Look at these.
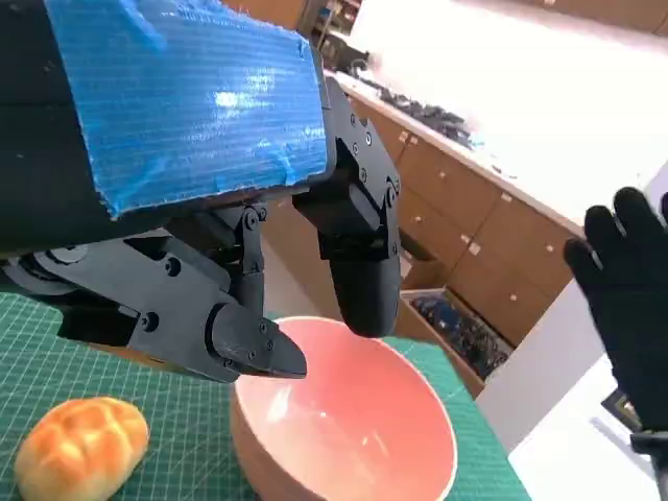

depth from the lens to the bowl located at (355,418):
41 centimeters
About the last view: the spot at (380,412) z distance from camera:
40 centimeters
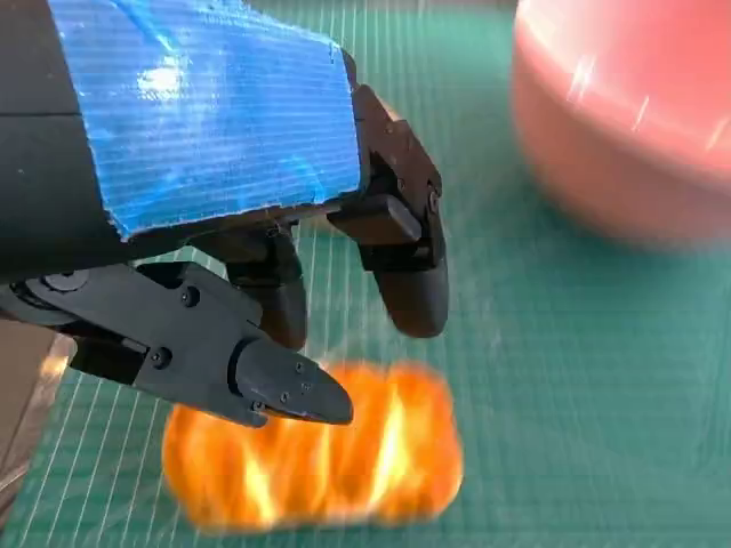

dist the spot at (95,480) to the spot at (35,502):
2 centimeters
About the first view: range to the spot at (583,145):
171 centimeters
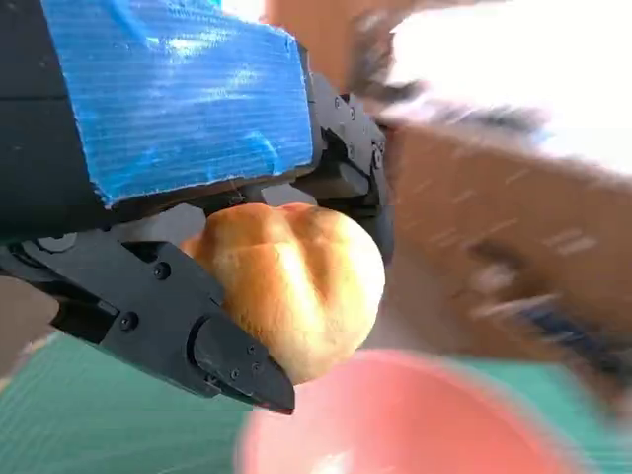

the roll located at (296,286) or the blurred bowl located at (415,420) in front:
the roll
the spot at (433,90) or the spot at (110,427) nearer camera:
the spot at (110,427)
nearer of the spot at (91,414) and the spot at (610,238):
the spot at (91,414)
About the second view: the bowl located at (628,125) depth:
17 centimeters
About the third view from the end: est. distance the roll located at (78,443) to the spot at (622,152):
192 centimeters
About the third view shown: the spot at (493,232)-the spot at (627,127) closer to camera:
the spot at (627,127)
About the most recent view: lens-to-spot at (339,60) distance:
313 centimeters
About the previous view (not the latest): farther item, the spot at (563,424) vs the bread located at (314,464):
the spot at (563,424)
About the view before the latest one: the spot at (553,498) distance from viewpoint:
19 centimeters
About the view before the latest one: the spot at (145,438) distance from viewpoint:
20 centimeters
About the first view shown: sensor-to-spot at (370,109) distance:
244 centimeters
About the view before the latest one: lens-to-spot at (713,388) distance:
22 centimeters
